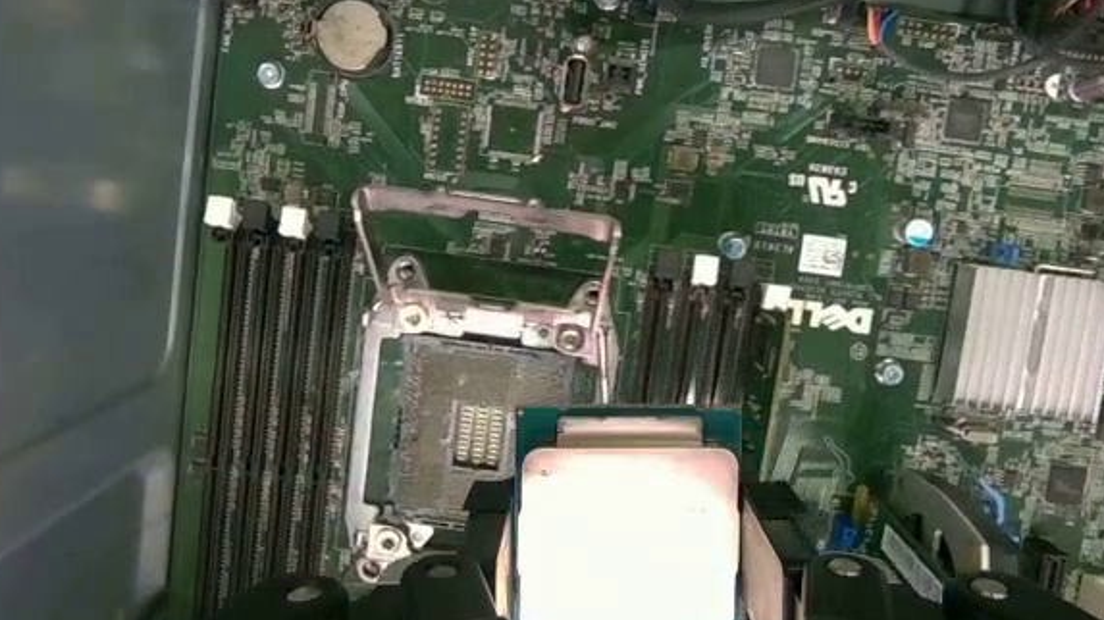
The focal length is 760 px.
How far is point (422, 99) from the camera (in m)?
0.225
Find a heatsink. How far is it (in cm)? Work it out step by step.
Position in the image: (1031, 334)
Edge pixels: (1017, 413), (1040, 274)
Size in the image = √((1040 - 1017)² + (413 - 274)²) = 141 px
Real size ≈ 4.2 cm
Depth = focal length · real size / size in the image = 760 · 4.2 / 141 = 22.6 cm
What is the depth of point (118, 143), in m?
0.186
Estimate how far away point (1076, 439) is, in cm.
23.5
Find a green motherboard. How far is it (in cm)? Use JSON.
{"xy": [808, 193], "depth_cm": 22.8}
